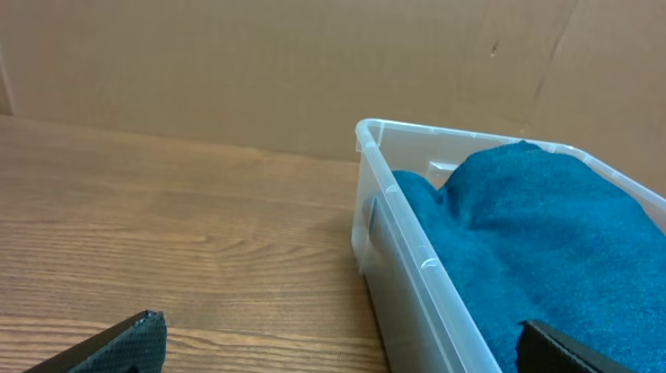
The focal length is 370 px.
From where the picture was taken, the container at (445, 367) is about 6.7 inches away.
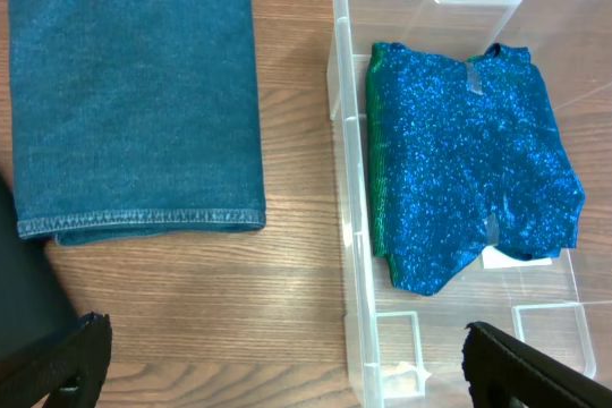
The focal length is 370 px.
From where the picture was taken, the container at (568, 305) is about 14.7 inches away.
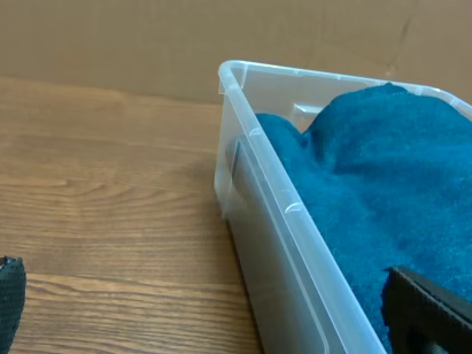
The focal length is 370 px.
From where the picture was taken, the container at (309, 315) is about 6.7 inches away.
